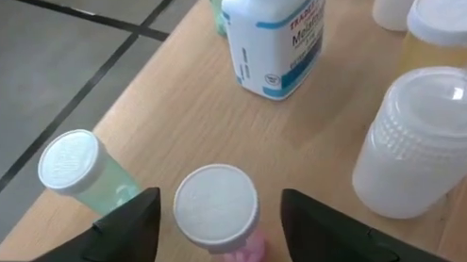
[request] Left/right offset of the small pink white-capped vial at <217, 210> with respect to the end effector?
[reply] 0.5 cm to the left.
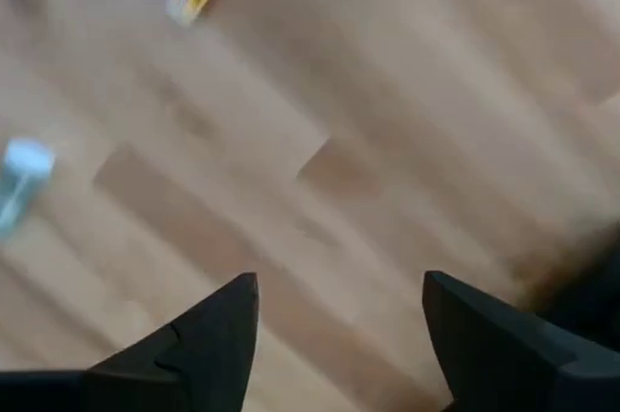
[request] Left/right offset of the pale green bottle at <28, 157> with respect to the end effector?
(1) 20.0 cm to the left (2) 20.0 cm to the right
[reply] (1)
